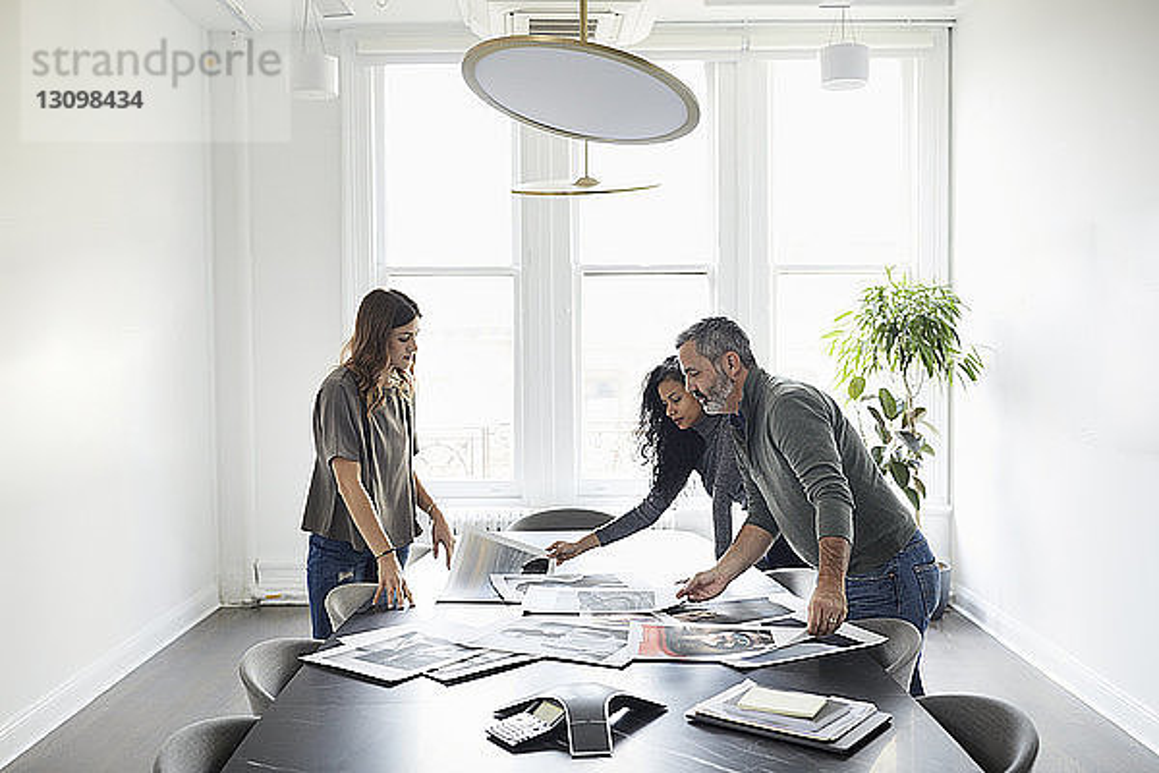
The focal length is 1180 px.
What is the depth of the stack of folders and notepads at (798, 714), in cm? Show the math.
Edges: (702, 701), (880, 734)
Physical size ≈ 31.8 cm
Size in pixels = √((880 - 702)² + (734 - 701)²) = 181 px
Depth = focal length × physical size / size in pixels = 1180 × 31.8 / 181 = 207.3 cm
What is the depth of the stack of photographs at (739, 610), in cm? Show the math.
Edges: (668, 611), (796, 611)
Physical size ≈ 31.4 cm
Size in pixels = 796 - 668 = 128 px
Depth = focal length × physical size / size in pixels = 1180 × 31.4 / 128 = 289.5 cm
